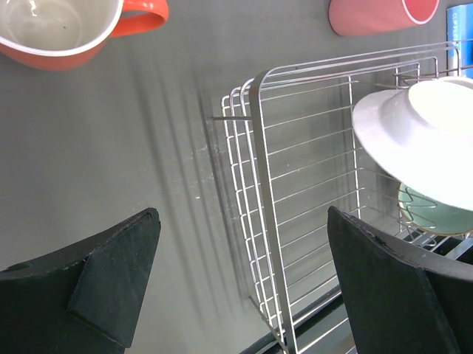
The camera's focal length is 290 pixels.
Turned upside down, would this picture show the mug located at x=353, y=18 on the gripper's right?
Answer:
No
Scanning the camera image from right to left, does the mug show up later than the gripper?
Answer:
No
